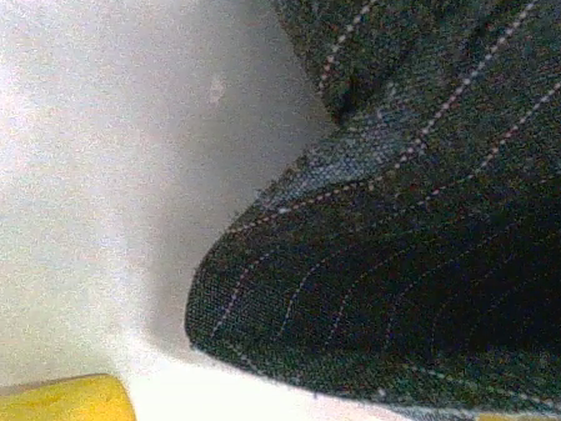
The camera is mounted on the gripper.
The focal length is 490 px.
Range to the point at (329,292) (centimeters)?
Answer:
Approximately 8.7 centimeters
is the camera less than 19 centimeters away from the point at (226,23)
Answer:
Yes
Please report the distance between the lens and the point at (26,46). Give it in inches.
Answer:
Approximately 2.8 inches
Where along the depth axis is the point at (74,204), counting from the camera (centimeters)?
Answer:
Approximately 7.8 centimeters
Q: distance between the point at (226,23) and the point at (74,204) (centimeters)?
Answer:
Approximately 3.8 centimeters
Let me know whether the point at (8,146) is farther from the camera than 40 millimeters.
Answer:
Yes
